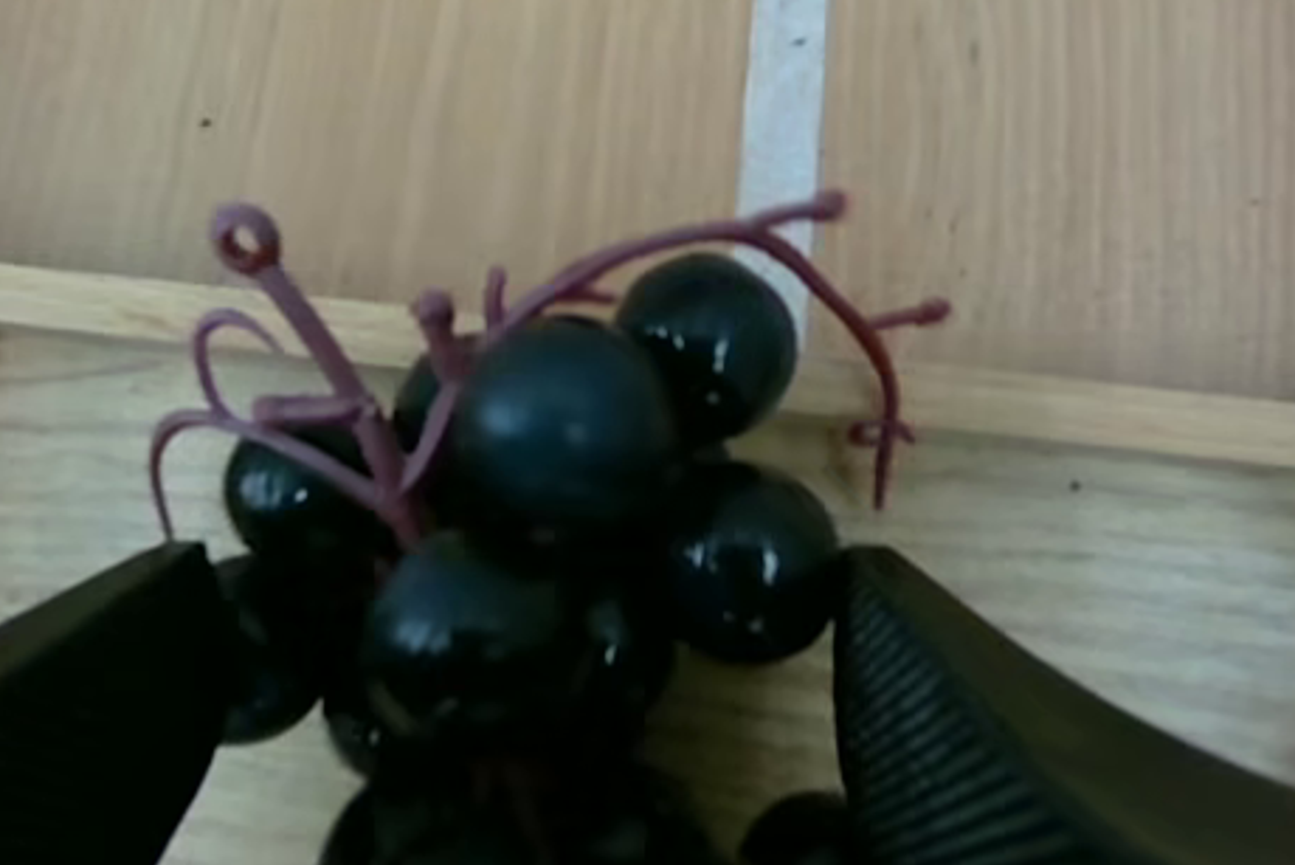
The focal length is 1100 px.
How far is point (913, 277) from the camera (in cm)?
16.4
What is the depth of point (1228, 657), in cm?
14.3
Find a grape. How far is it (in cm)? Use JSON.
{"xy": [710, 325], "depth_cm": 10.3}
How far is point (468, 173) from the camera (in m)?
0.17
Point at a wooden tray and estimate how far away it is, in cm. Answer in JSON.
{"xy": [1259, 573], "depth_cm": 14.5}
